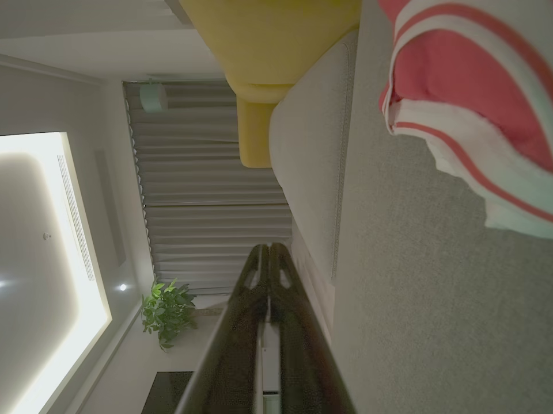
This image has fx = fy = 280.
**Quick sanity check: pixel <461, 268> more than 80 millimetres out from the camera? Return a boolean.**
True

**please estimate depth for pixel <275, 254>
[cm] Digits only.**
9.5

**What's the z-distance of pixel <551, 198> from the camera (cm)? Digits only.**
8.6

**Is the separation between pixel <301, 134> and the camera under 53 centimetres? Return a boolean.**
False

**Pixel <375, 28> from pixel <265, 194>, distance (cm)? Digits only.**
355.4

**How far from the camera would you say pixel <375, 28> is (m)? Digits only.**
0.305

